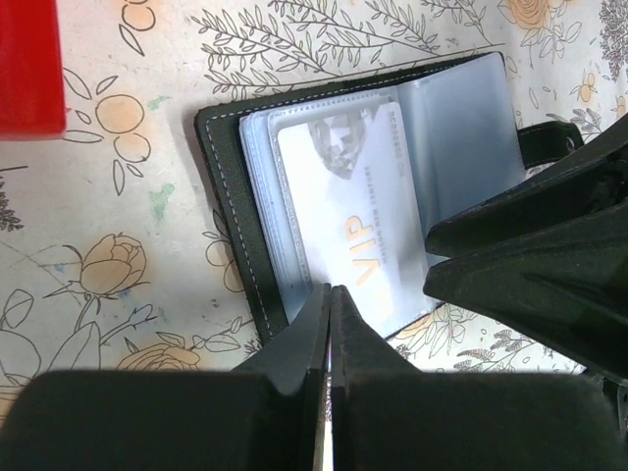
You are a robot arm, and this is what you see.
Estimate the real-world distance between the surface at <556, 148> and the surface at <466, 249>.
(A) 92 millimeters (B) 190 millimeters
A
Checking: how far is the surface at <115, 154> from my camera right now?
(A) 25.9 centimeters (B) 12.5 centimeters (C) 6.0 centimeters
B
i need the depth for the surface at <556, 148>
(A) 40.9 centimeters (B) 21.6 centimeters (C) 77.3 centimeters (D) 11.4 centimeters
B
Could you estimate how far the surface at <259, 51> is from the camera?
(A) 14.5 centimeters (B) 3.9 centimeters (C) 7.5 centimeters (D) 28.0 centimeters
A
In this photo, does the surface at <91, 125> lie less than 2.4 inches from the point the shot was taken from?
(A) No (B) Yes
A
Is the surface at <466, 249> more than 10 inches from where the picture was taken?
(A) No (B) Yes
A
